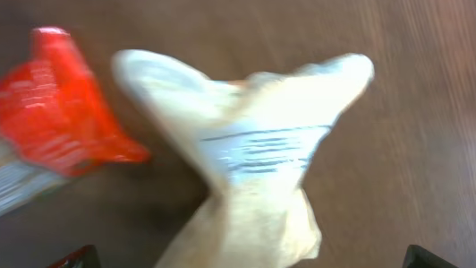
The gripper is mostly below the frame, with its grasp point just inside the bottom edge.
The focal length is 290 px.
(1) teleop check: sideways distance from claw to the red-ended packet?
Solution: Left: 5.2 inches
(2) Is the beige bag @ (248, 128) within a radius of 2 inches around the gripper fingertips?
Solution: No
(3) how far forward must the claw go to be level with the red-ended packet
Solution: 3.9 inches
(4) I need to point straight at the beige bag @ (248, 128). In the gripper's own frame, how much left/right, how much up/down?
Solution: Left: 0.1 inches, up: 0.9 inches
